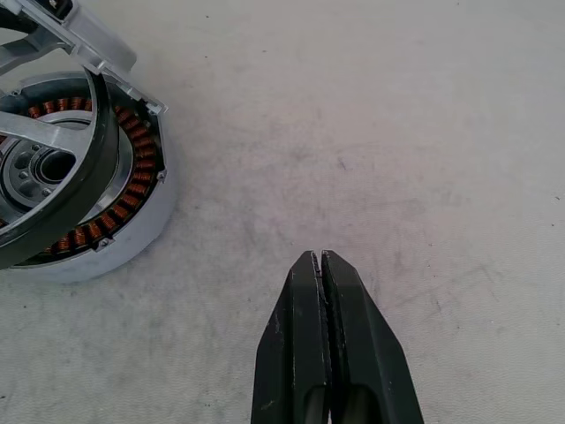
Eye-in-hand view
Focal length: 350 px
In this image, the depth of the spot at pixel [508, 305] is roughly 6.0 inches.
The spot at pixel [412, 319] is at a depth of 5.8 inches.
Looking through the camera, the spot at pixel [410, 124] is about 7.5 inches away.
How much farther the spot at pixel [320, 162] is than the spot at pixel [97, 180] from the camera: 2.2 inches.
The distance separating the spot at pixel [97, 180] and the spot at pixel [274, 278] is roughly 3.1 inches.
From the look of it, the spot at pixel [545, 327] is 5.9 inches from the camera.
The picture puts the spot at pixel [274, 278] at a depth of 6.0 inches.
